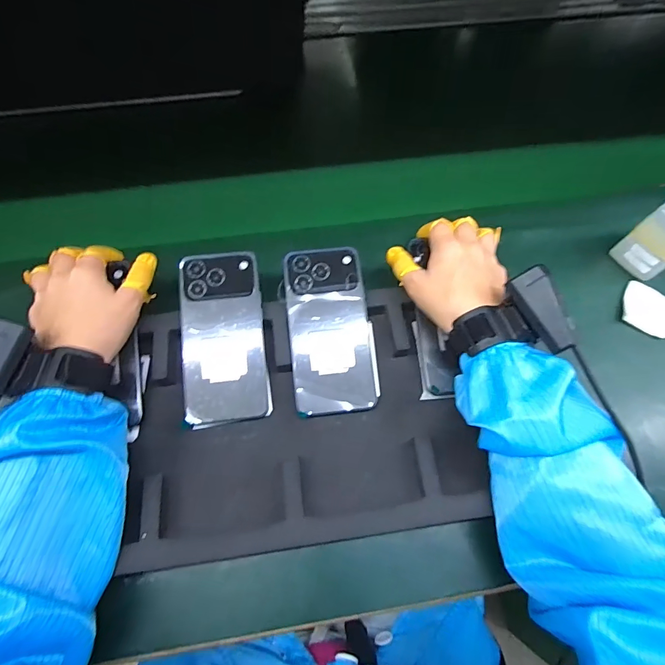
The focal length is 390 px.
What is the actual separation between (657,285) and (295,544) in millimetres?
478

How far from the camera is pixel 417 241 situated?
1.323ft

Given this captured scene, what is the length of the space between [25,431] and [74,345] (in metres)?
0.077

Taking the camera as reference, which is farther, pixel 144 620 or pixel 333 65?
pixel 333 65

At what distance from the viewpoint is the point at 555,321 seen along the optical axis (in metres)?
0.302

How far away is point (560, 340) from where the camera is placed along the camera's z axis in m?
0.300

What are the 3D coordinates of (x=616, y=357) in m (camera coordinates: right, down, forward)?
(0.302, 0.026, 0.412)

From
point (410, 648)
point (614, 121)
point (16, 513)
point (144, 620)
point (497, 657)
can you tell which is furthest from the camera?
point (614, 121)

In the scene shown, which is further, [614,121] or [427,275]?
[614,121]

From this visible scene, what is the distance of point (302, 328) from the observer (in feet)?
1.233

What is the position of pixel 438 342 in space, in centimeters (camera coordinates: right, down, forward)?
(10.2, 0.9, 37.1)

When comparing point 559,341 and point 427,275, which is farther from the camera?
point 427,275

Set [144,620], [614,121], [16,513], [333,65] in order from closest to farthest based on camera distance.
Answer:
1. [16,513]
2. [144,620]
3. [333,65]
4. [614,121]

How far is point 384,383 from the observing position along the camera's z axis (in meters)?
0.380

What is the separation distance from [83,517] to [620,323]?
1.757 ft

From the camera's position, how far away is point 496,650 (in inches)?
18.14

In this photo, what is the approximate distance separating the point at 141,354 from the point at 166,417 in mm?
65

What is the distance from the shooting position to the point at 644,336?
1.362 ft

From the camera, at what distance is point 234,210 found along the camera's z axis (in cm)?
50.2

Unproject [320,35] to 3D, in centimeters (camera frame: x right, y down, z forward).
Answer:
(-1.9, -47.0, 61.4)

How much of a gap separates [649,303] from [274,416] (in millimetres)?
420

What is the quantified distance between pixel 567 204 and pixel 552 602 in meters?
0.443

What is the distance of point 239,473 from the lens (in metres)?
0.342
